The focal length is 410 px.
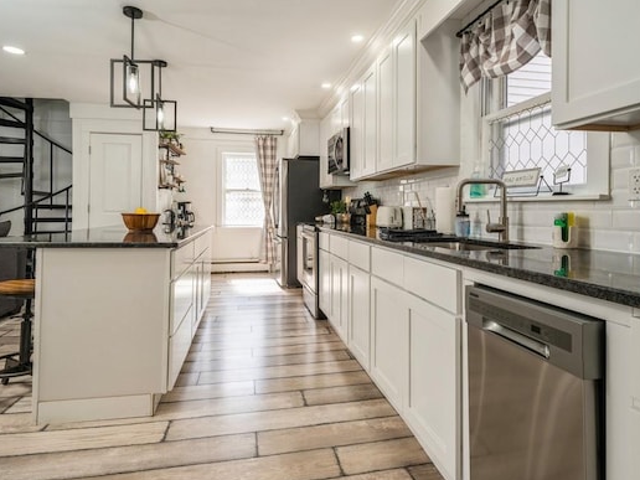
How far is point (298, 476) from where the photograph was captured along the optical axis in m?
1.65

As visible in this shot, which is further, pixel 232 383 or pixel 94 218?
pixel 94 218

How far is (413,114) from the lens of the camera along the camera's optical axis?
2.63 meters

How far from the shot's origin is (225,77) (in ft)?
14.4

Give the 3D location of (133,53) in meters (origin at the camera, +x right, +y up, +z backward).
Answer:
(-1.57, 1.57, -3.46)

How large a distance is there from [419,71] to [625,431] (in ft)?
7.56

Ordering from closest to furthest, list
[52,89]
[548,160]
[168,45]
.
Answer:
[548,160] < [168,45] < [52,89]

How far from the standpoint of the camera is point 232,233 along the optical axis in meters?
7.25

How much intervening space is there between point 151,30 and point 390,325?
9.71 feet

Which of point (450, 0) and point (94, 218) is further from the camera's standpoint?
point (94, 218)

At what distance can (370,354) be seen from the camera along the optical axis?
2405 millimetres

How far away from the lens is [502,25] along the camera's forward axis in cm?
203

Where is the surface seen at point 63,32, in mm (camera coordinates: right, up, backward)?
(-2102, 1704, -3379)

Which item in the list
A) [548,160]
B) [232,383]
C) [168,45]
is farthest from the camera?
[168,45]

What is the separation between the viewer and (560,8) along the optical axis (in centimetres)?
133

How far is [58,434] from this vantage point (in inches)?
78.1

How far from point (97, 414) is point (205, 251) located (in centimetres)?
209

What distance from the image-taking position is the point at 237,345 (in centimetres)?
326

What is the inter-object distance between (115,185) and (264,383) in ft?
14.7

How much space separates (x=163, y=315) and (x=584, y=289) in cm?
192

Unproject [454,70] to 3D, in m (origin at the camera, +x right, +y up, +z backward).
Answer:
(0.86, 1.09, -2.58)

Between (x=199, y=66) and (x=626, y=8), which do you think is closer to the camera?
(x=626, y=8)

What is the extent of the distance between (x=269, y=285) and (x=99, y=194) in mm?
2714
